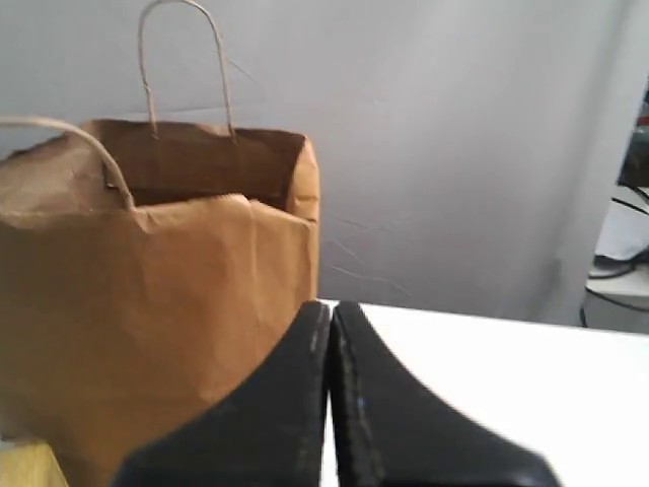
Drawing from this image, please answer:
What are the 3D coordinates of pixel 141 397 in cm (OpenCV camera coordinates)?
(-11.7, 11.2, 32.4)

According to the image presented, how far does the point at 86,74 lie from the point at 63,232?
0.571 metres

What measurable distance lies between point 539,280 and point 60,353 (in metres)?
0.699

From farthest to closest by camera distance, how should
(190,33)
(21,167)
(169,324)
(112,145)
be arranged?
(190,33) > (112,145) > (21,167) > (169,324)

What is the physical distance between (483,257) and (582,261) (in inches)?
5.70

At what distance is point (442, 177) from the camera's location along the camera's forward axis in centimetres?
74.7

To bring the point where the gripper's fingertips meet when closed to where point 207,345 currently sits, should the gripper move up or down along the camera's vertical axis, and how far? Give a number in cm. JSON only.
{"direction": "down", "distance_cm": 4.3}

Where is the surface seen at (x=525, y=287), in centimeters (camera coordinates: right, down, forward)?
(32.7, 10.5, 81.5)

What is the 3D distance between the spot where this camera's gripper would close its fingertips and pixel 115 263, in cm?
19.5

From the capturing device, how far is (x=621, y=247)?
929 mm

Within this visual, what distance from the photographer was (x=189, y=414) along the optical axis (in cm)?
33.3

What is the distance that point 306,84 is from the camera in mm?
709

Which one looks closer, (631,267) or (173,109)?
(173,109)

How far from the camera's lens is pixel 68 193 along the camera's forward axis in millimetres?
414

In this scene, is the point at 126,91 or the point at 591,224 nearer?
the point at 591,224

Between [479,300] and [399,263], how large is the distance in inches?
5.97

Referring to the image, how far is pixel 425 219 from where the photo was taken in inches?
31.06

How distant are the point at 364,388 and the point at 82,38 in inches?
31.03

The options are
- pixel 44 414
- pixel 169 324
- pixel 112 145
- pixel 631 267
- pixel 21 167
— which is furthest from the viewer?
pixel 631 267

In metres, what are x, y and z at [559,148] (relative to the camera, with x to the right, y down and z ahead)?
(0.320, -0.101, 0.684)

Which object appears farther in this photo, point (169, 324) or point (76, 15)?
point (76, 15)

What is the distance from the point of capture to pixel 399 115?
0.710 m

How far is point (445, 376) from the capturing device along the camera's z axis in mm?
506

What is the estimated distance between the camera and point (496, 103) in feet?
2.222

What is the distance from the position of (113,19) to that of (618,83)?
66.7 cm

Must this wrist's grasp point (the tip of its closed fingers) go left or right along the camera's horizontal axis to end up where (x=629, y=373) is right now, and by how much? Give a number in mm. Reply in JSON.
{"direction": "right", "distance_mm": 306}

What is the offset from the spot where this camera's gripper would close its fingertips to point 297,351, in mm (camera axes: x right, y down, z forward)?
(-6, -11, -30)
